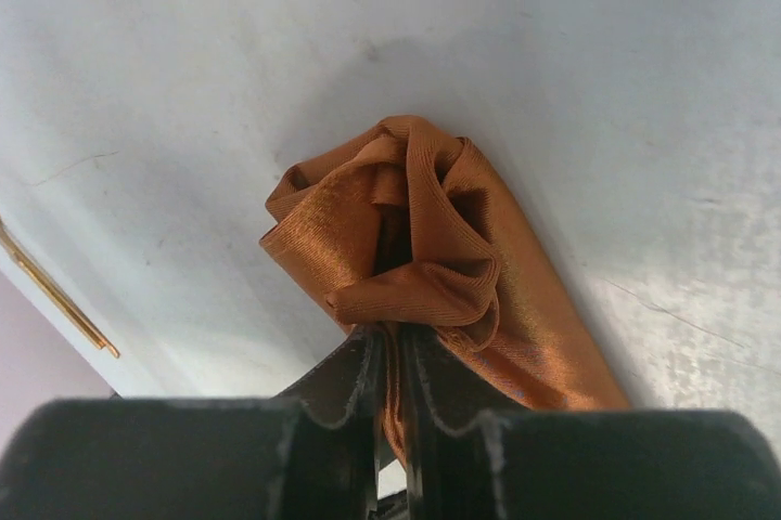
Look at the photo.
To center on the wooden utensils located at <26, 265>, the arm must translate left.
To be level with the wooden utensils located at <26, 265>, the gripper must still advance 16.9cm.
